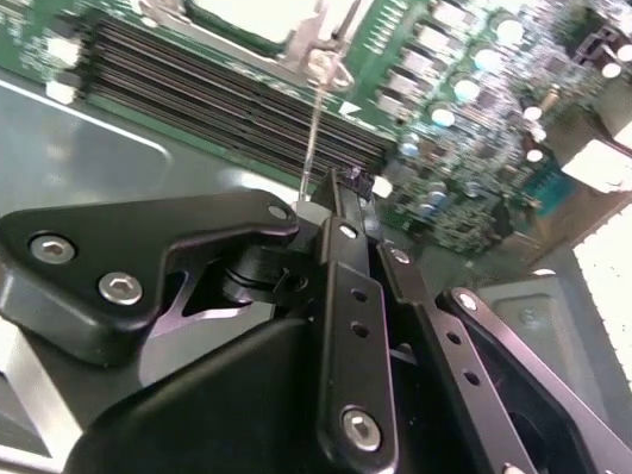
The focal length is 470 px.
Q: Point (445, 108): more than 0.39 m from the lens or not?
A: No
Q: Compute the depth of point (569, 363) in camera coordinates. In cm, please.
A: Its depth is about 17.4 cm.
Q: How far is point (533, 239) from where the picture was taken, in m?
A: That's 0.219 m.
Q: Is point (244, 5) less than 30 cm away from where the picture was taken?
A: Yes
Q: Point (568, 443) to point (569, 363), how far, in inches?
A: 3.8 in or so.
